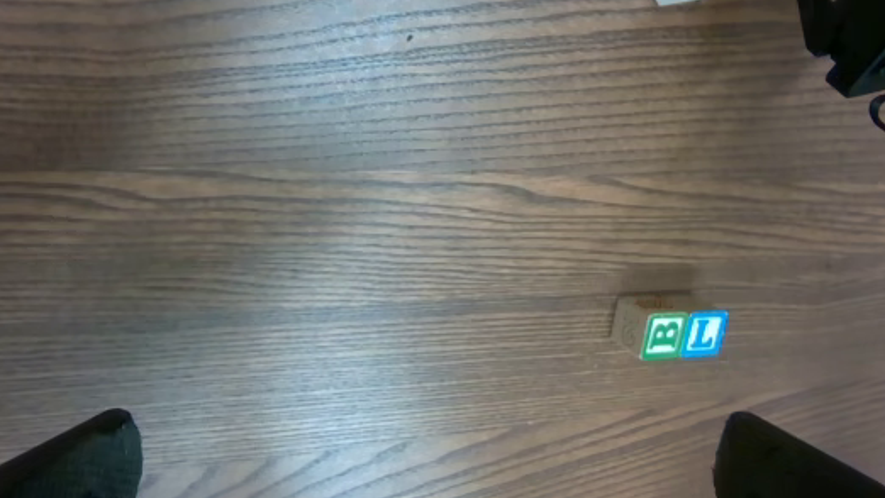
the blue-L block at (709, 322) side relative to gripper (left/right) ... Right.
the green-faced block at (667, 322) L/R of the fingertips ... Right.
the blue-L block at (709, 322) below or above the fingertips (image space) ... Above.
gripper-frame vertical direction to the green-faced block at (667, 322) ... Down.
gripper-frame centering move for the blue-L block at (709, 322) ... Right 17.7 cm, down 11.6 cm.
